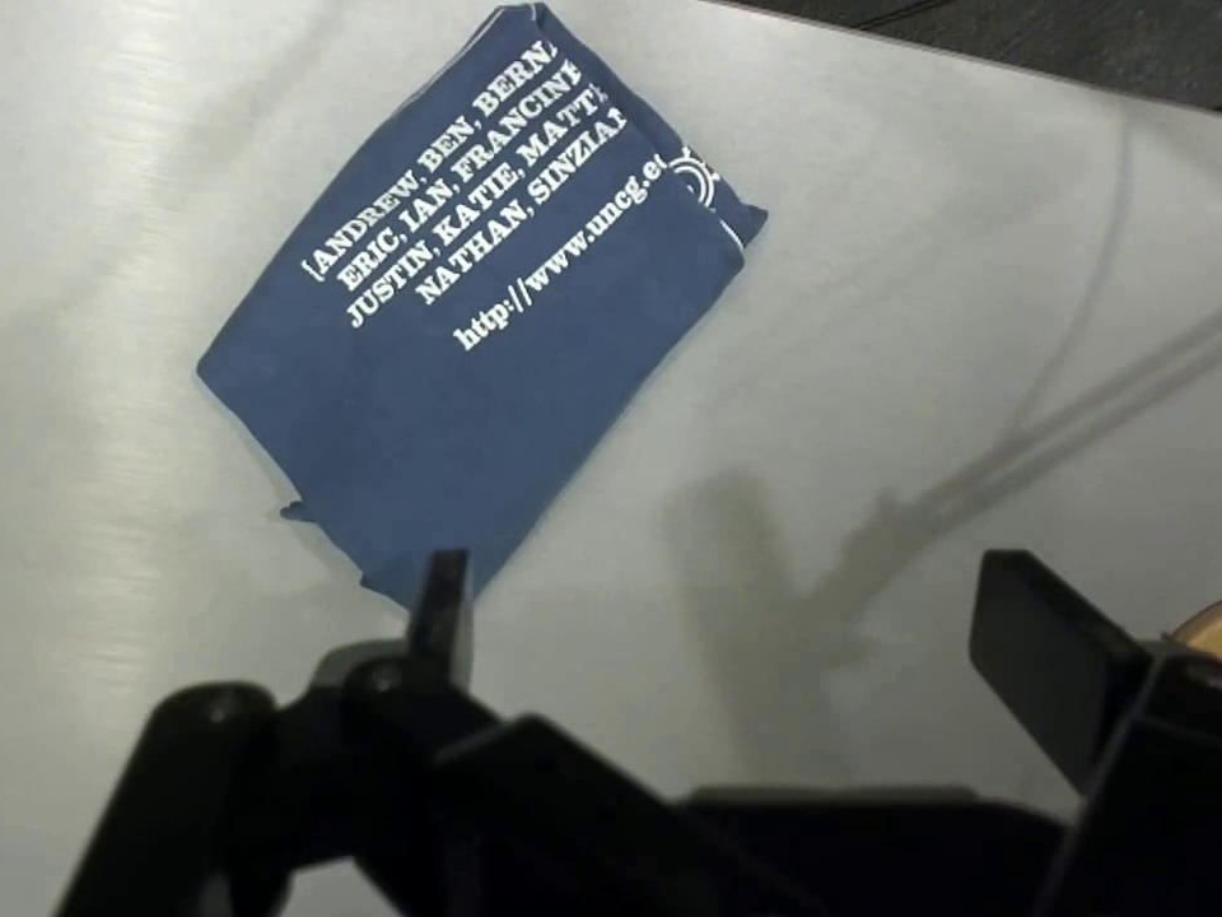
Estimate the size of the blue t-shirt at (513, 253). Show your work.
Physical size ≈ 27.3 cm
Edges: (298, 520), (639, 98)
Apparent size = √((639 - 298)² + (520 - 98)²) = 543 px
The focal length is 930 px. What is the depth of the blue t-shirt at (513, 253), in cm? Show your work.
Depth = focal length × physical size / apparent size = 930 × 27.3 / 543 = 46.8 cm
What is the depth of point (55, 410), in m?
0.49
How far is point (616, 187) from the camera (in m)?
0.43
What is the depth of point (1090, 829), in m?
0.08
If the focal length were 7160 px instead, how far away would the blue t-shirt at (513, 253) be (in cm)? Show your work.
Depth = focal length × physical size / apparent size = 7160 × 27.3 / 543 = 360.0 cm
